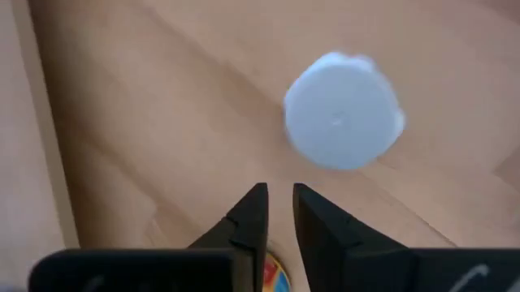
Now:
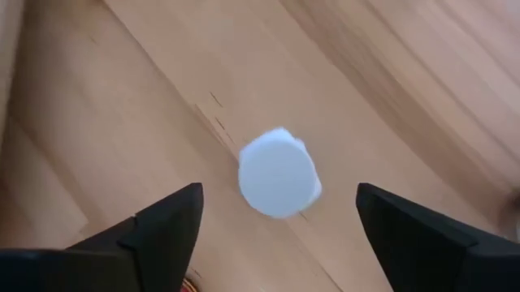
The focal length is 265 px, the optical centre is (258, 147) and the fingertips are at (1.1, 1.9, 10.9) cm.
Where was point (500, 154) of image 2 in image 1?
out of view
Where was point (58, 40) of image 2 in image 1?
[76, 33]
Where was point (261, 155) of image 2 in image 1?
[308, 90]
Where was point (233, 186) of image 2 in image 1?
[285, 140]
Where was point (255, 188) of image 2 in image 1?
[310, 136]
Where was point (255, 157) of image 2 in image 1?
[301, 95]
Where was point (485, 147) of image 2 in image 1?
out of view
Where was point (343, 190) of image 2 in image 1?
[433, 117]
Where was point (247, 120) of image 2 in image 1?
[286, 57]
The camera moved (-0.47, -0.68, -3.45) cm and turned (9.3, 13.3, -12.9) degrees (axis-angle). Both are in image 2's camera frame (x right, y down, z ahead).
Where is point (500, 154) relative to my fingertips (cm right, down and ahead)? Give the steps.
Match in image 1: out of view, so can't triangulate
Estimated depth ~ 19.4 cm
Right of the camera ~ 18.0 cm
Down from the camera ~ 0.5 cm
Offset = (right, down, depth) - fingertips = (18.0, 0.5, 19.4) - (1.1, 1.9, 10.9) = (16.9, -1.4, 8.5) cm
Is that point where the fingertips would close? no
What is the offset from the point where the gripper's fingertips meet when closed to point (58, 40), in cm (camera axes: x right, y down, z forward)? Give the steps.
Match in image 1: (76, 33)
Lens distortion: small
Without the rotation = (76, 33) rotated by (-9.3, -13.3, 12.9) degrees = (19, 15)
Disparity in x = 19 - 58 = -39 px
Pixels from centre = 19 - 258 = -239 px
Depth = (focal length * move right - pixels from centre * move ahead) / disparity = (265 * (-0.47) - (-239) * (-3.45)) / (-39) = (-124.55 - 824.55) / (-39) = -949.1 / (-39) = 24.3 cm
Right of the camera ~ -18.5 cm
Down from the camera ~ -10.0 cm
Offset = (right, down, depth) - fingertips = (-18.5, -10.0, 24.3) - (1.1, 1.9, 10.9) = (-19.6, -11.9, 13.4) cm
Is that point where the fingertips would close? no
